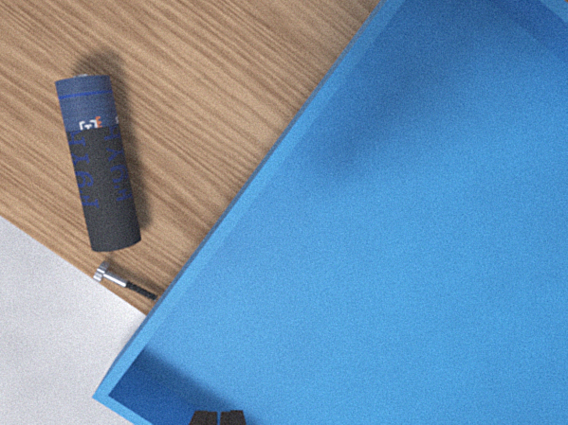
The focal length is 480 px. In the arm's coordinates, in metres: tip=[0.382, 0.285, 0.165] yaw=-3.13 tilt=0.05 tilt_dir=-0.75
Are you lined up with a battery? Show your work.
Battery: at (99, 161)
Spot straight below the gripper: (244, 277)
Error right in the image ~ -0.055 m
Error up in the image ~ 0.055 m
Image right, in the arm's axes = (cos(yaw), sin(yaw)) = (cos(-3.13), sin(-3.13)) = (-1.000, -0.012)
Image up, in the arm's axes = (-sin(yaw), cos(yaw)) = (0.012, -1.000)
Move = error right * image right + error up * image up = -0.055 * (-1.000, -0.012) + 0.055 * (0.012, -1.000) = (0.056, -0.054) m
Goal = tip + move = (0.382, 0.285) + (0.056, -0.054) = (0.438, 0.231) m
Distance to move = sqrt(0.056**2 + (-0.054)**2) = 0.078 m
Lined up (within 0.02 m)? 0.078 >= 0.02, so no
